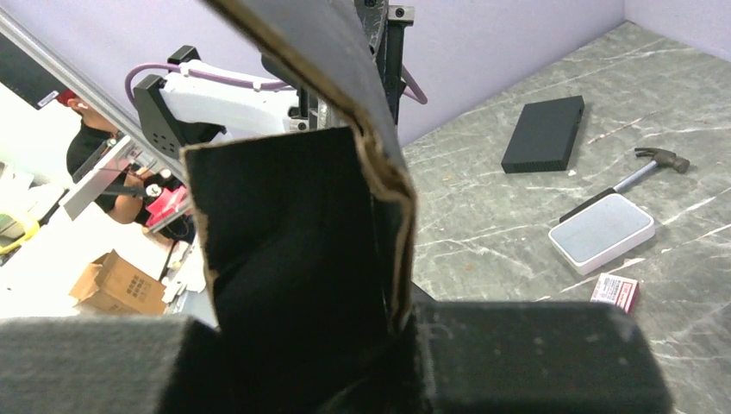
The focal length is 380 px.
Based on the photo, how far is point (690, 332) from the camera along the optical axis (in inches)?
14.51

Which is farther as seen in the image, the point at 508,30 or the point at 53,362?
the point at 508,30

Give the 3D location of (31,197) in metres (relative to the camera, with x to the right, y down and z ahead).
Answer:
(-2.403, -0.051, 2.609)

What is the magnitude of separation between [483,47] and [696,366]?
660 mm

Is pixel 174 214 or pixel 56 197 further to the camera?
pixel 56 197

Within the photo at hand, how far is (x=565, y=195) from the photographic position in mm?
555

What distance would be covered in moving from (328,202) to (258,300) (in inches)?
0.85

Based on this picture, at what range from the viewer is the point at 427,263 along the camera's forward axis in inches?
24.28

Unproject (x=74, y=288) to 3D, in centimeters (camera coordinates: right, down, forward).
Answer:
(-197.8, 55.3, 245.7)

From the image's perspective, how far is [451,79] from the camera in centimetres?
82.6

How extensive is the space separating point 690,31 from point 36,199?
3.548m

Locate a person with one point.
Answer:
(85, 143)

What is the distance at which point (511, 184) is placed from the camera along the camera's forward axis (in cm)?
62.9

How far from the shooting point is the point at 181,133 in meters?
0.470

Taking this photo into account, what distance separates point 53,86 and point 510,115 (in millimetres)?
1041

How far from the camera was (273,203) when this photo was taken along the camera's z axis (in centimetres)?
6.6

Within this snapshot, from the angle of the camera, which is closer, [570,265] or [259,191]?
[259,191]

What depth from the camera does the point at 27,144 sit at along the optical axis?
2.440 metres
